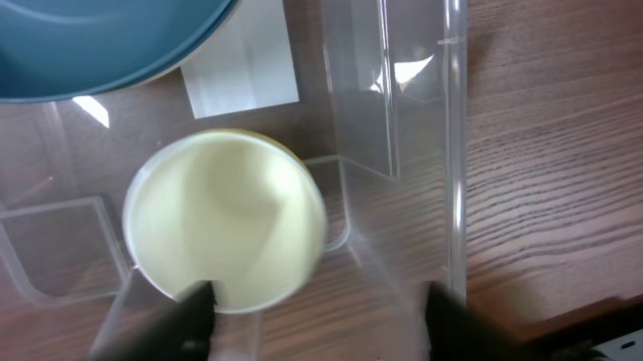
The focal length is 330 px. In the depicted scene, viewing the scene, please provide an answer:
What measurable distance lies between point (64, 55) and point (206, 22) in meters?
0.085

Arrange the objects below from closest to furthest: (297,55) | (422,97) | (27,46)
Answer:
1. (27,46)
2. (297,55)
3. (422,97)

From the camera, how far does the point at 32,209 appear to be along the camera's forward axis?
21.8 centimetres

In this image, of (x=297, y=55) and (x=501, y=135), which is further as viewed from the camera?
(x=501, y=135)

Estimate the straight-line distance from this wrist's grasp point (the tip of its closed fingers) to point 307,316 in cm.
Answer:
19.9

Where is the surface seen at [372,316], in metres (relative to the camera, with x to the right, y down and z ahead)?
(0.044, 0.120, 0.288)

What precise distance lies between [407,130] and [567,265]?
0.217 metres

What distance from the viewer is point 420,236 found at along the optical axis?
272mm

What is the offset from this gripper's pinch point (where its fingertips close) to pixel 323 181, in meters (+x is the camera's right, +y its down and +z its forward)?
(0.002, -0.034, 0.149)

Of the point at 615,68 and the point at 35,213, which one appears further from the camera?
the point at 615,68

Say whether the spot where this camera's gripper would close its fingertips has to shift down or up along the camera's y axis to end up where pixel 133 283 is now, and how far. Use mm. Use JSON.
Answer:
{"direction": "down", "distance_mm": 43}

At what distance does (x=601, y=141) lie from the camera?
10.81 inches

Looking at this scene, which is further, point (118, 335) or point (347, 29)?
point (118, 335)

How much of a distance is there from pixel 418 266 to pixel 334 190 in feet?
0.344

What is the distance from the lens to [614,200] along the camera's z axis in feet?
0.968

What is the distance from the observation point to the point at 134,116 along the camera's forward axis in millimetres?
211

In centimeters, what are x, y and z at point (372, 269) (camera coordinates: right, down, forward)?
(4.2, 7.4, 27.4)

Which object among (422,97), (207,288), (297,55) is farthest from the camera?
(422,97)

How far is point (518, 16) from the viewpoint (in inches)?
9.18

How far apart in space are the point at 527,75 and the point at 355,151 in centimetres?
14.6

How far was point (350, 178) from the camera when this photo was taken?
24.8cm

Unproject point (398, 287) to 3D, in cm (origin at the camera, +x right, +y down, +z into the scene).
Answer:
(6.6, 9.2, 28.4)

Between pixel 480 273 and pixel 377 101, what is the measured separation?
18.5 centimetres

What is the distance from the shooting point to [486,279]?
297 millimetres

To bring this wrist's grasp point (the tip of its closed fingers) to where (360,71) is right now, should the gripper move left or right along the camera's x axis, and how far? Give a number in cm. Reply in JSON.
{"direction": "right", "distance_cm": 2.7}

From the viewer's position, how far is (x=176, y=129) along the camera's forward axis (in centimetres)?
21.7

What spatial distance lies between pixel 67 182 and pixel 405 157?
23.7 centimetres
